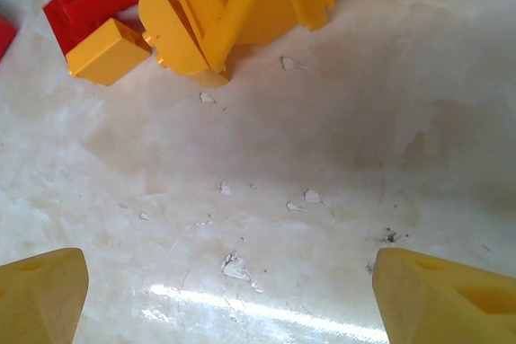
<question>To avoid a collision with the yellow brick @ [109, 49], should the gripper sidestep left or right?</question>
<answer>right</answer>
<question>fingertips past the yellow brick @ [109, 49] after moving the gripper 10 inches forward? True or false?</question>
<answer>true</answer>
